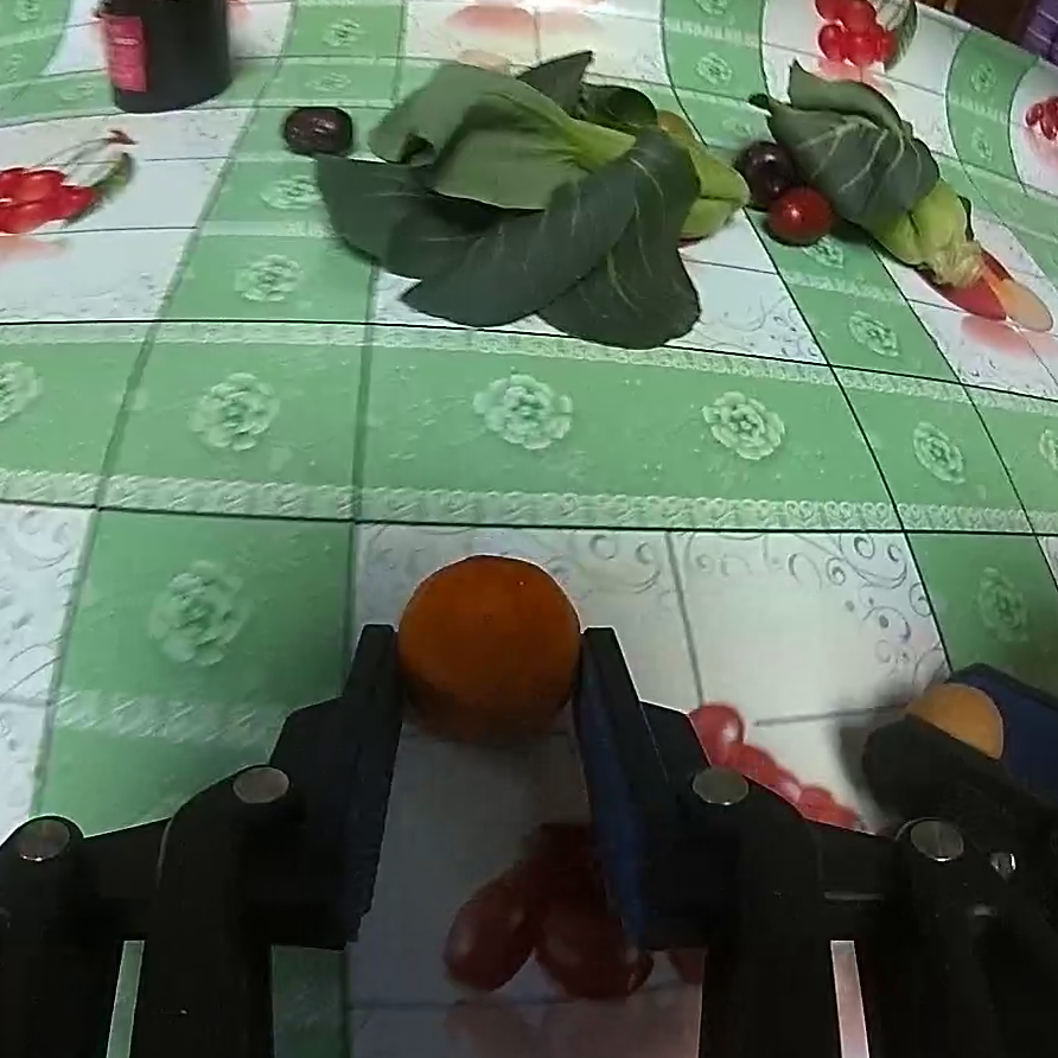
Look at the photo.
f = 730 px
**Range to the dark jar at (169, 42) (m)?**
About 0.237 m.

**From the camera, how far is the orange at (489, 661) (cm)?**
About 11.0 cm.

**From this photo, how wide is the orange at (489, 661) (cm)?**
About 2.9 cm.

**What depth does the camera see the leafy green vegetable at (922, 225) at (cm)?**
About 23.2 cm.

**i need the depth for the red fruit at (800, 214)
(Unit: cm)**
About 23.6 cm.

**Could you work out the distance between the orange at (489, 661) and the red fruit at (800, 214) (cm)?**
About 21.1 cm.

